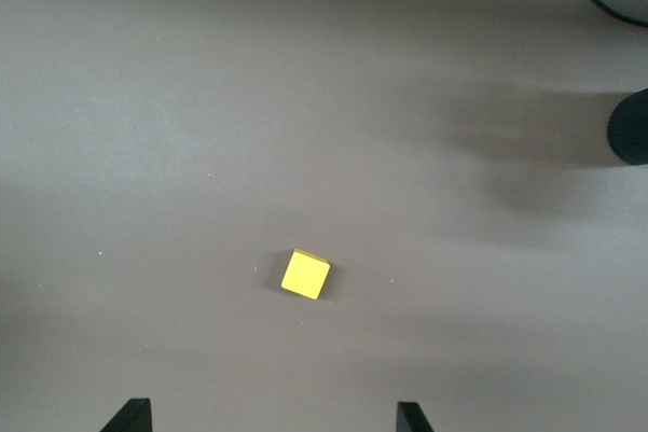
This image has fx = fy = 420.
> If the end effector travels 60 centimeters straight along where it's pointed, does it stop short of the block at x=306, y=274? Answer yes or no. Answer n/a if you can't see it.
No
